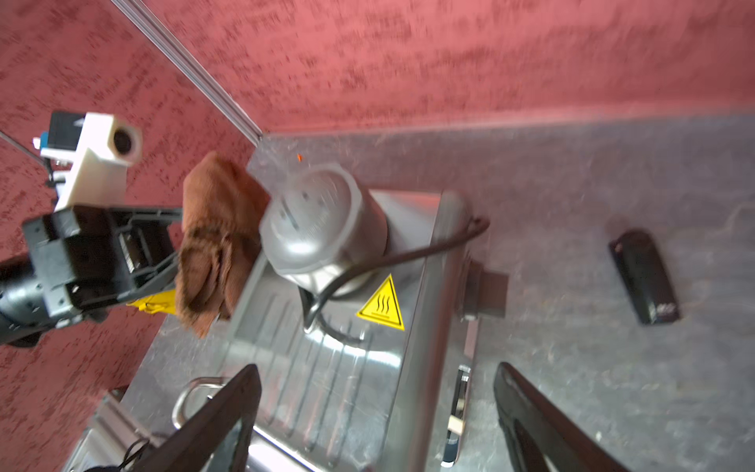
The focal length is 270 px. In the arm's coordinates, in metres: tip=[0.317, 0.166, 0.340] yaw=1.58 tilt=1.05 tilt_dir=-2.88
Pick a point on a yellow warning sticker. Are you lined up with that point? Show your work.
Yellow warning sticker: pixel (381, 310)
Where the gripper would land if lowered straight down: (417, 388)
Offset right in the picture ~ -0.018 m
Offset up in the picture ~ 0.039 m
Picture right, in the arm's axes = (cos(yaw), sin(yaw)) = (cos(1.58), sin(1.58)) = (-0.009, 1.000)
Picture up, in the arm's axes = (-sin(yaw), cos(yaw)) = (-1.000, -0.009)
Move = offset right * picture right + offset up * picture up = -0.018 * (-0.009, 1.000) + 0.039 * (-1.000, -0.009) = (-0.039, -0.018) m
Target = tip + move = (0.317, 0.166) + (-0.039, -0.018) = (0.278, 0.148) m
Distance to move = sqrt((-0.039)**2 + (-0.018)**2) = 0.043 m
Lined up (within 0.02 m)? 0.043 >= 0.02, so no
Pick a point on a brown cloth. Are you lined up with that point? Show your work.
Brown cloth: pixel (226, 200)
Where the gripper would land if lowered straight down: (417, 388)
Offset right in the picture ~ -0.125 m
Offset up in the picture ~ 0.115 m
Picture right, in the arm's axes = (cos(yaw), sin(yaw)) = (cos(1.58), sin(1.58)) = (-0.009, 1.000)
Picture up, in the arm's axes = (-sin(yaw), cos(yaw)) = (-1.000, -0.009)
Move = offset right * picture right + offset up * picture up = -0.125 * (-0.009, 1.000) + 0.115 * (-1.000, -0.009) = (-0.114, -0.126) m
Target = tip + move = (0.317, 0.166) + (-0.114, -0.126) = (0.203, 0.040) m
Distance to move = sqrt((-0.114)**2 + (-0.126)**2) = 0.170 m
Lined up (within 0.02 m)? 0.170 >= 0.02, so no
